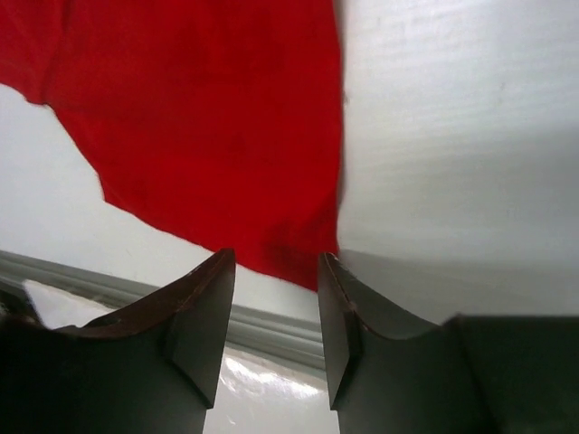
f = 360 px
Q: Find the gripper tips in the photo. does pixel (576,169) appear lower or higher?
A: higher
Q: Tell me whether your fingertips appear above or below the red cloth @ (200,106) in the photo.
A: below
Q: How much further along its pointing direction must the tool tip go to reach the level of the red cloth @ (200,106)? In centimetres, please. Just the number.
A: 6.0
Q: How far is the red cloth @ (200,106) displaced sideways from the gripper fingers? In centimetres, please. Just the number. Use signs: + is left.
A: +3.5
